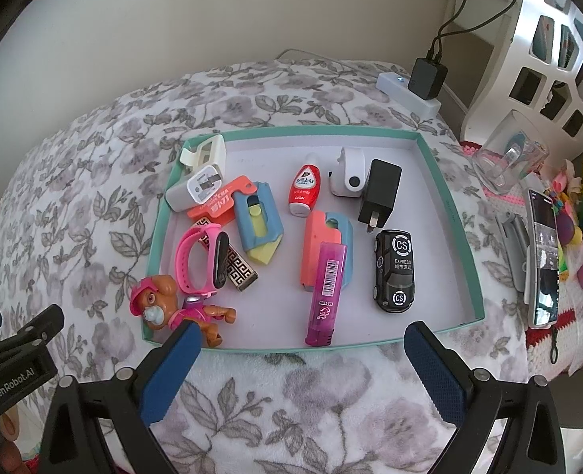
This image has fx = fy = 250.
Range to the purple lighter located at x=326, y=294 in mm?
Somewhere near 173 mm.
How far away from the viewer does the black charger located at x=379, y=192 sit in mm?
The camera is 203 mm from the black charger located at x=379, y=192.
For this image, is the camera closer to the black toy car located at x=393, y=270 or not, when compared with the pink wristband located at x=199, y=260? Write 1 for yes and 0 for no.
1
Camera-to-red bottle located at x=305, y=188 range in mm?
230 mm or so.
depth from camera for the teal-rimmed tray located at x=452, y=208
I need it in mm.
I'd say 212 mm.
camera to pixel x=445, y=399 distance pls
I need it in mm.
Roughly 58 mm.
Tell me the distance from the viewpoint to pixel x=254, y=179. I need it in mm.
264 mm, roughly.
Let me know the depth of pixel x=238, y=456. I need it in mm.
It's about 138 mm away.
